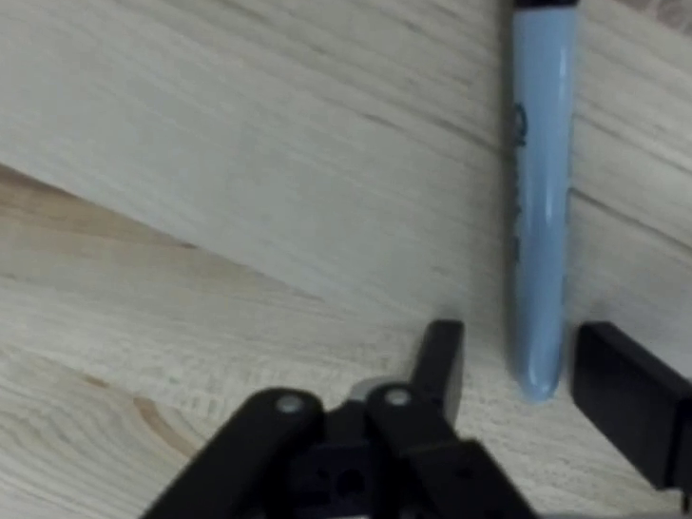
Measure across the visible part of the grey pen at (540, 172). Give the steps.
Actual span ~ 1.1 cm
Edge pixels: (515, 172), (569, 174)
Span in the image = sqrt((569 - 515)**2 + (174 - 172)**2) = 54 px
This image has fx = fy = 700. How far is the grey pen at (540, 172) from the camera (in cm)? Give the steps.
Depth = focal length * actual span / span in the image = 700 * 1.1 / 54 = 14.3 cm
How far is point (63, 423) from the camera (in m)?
0.175
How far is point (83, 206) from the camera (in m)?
0.156
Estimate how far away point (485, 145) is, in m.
0.151
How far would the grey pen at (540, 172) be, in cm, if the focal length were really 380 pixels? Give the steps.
Depth = focal length * actual span / span in the image = 380 * 1.1 / 54 = 7.7 cm
